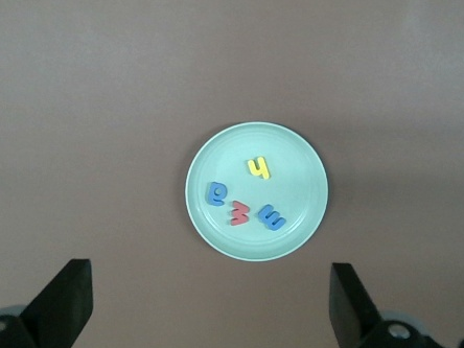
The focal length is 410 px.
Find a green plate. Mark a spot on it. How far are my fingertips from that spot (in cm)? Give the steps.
Where the fingertips would meet: pixel (211, 283), depth: about 16.4 cm
Green plate: pixel (295, 190), depth: about 59.0 cm
Forward = object depth - fingertip depth = 59.0 - 16.4 = 42.6 cm
Right of the fingertips: about 9.4 cm
Down from the fingertips: about 2.6 cm
Straight-line distance = sqrt(forward^2 + right^2 + down^2) = sqrt(42.6^2 + 9.4^2 + 2.6^2) = 43.7 cm
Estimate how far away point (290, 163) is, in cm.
58.6
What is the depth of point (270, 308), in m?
0.61
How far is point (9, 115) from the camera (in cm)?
57.3
